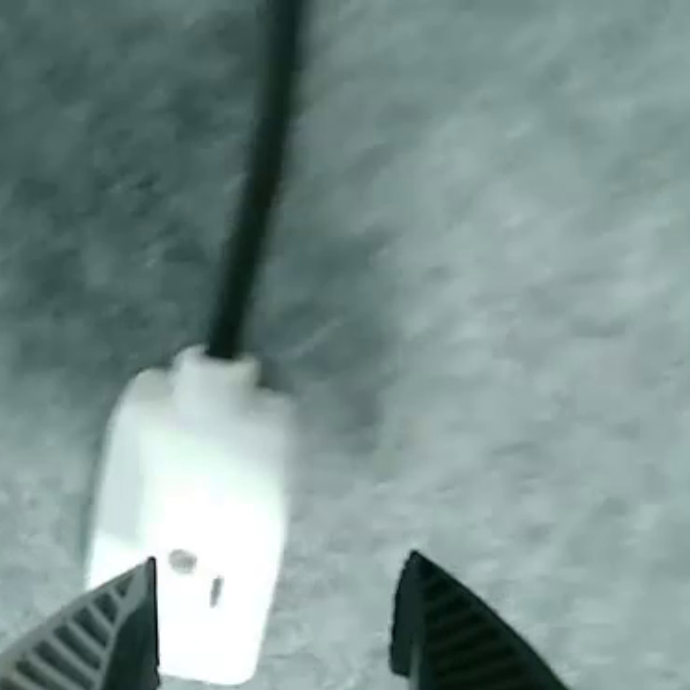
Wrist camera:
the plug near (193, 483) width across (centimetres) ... 3.2
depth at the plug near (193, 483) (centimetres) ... 12.8
